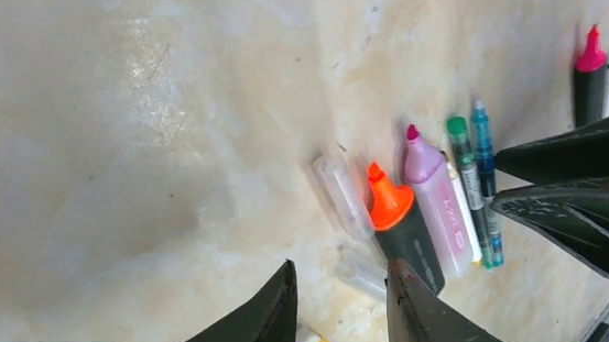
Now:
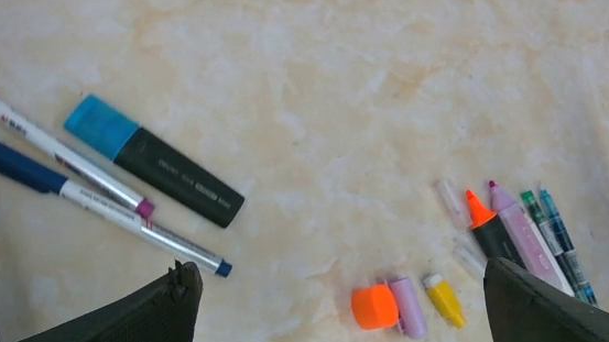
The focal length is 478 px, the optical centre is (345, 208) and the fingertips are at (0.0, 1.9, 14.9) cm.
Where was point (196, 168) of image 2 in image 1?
out of view
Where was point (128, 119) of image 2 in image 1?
out of view
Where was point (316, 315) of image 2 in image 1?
out of view
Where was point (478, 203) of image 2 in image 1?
[388, 185]
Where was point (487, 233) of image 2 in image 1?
[396, 235]
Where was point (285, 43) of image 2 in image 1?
out of view
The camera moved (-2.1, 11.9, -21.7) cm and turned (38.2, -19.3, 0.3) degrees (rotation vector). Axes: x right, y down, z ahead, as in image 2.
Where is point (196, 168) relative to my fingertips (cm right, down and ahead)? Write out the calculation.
Same point in image 1: out of view, so can't triangulate
Depth ≈ 28.2 cm
Right of the camera = (x − centre x) × depth / focal length = (196 − 345) × 28.2 / 478 = -8.8 cm
Down from the camera = (y − centre y) × depth / focal length = (168 − 208) × 28.2 / 478 = -2.4 cm
From the fingertips = (right, down, depth) − fingertips = (-8.8, -2.4, 28.2) − (0.0, 1.9, 14.9) = (-8.8, -4.3, 13.3) cm
If I closed now, would that point be between the fingertips? no
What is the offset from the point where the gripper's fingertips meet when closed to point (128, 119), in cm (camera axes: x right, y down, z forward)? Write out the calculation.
Same point in image 1: out of view, so can't triangulate
Depth ≈ 27.2 cm
Right of the camera ≈ -12.5 cm
Down from the camera ≈ -5.2 cm
From the fingertips = (right, down, depth) − fingertips = (-12.5, -5.2, 27.2) − (0.0, 1.9, 14.9) = (-12.5, -7.1, 12.3) cm
If I closed now, would that point be between the fingertips? no
